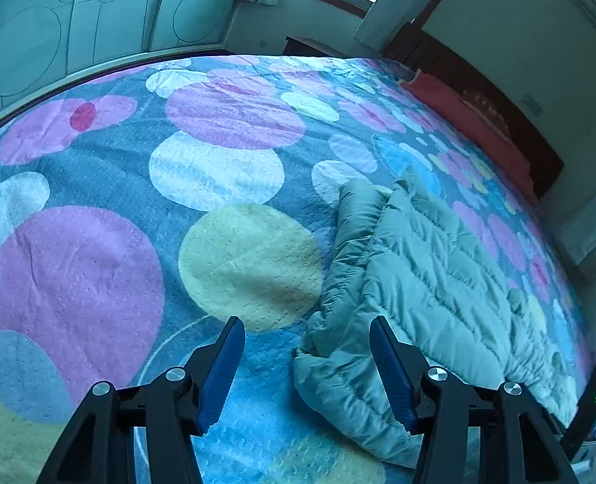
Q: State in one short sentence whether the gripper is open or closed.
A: The gripper is open.
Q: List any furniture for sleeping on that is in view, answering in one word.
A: Bed
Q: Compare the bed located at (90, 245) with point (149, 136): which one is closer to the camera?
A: That would be the bed located at (90, 245).
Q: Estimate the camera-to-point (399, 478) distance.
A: Looks like 0.122 metres.
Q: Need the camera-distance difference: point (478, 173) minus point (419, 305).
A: It's 0.528 metres deeper.
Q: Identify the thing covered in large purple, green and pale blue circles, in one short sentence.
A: It is a printed cover spread over a mattress.
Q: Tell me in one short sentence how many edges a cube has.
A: A cube has twelve edges.
